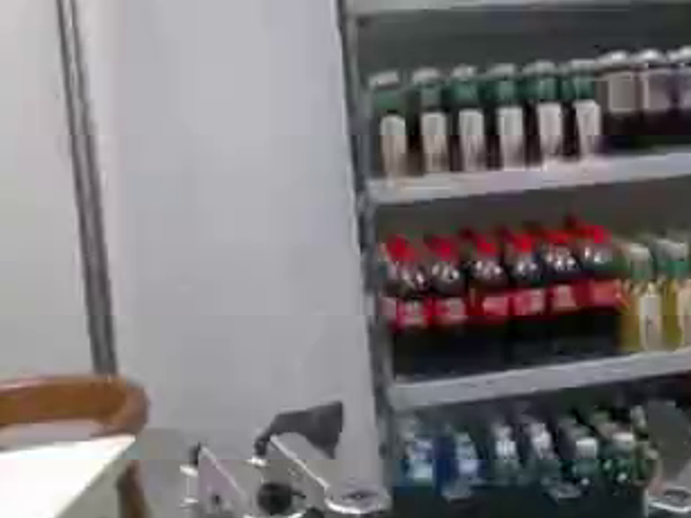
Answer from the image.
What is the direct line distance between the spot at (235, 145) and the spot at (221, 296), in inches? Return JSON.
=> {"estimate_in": 14.5}
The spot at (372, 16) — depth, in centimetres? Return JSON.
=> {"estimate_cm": 133.3}
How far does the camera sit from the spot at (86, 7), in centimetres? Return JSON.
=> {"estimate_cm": 186.1}
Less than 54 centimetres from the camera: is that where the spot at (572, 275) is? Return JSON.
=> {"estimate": false}
